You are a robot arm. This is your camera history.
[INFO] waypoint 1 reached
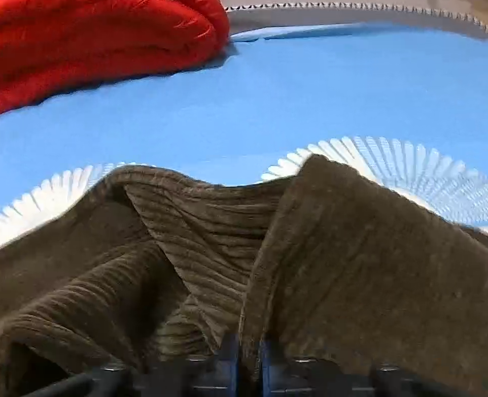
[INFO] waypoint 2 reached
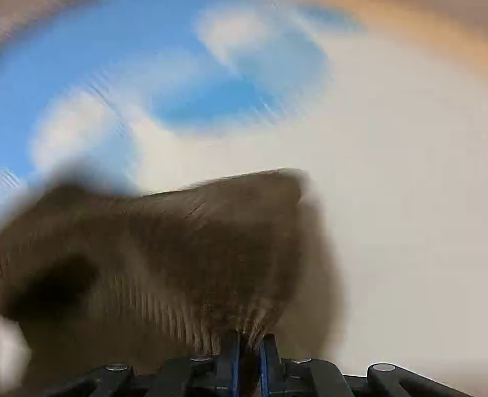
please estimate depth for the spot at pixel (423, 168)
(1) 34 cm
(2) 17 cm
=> 1
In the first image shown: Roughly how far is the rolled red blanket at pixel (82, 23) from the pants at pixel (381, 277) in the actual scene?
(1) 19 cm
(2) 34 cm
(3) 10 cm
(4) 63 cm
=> 4
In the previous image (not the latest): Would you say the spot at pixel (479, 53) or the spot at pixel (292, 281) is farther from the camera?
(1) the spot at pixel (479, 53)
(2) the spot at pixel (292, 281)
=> 1
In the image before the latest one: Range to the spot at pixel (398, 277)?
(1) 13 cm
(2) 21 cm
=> 1
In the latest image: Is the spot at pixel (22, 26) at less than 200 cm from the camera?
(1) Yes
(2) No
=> 1
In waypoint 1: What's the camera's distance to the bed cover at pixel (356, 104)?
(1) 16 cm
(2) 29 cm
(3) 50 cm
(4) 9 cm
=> 3
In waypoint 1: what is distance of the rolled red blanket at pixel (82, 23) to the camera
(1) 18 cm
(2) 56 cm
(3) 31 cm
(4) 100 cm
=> 2
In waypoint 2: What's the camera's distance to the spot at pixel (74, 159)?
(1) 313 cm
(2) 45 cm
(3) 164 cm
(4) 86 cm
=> 2
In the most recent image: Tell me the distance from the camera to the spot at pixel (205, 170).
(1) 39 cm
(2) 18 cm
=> 1
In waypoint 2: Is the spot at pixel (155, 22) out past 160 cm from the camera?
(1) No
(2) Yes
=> 1
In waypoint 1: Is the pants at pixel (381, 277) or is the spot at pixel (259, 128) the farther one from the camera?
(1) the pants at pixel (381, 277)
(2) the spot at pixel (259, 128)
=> 2
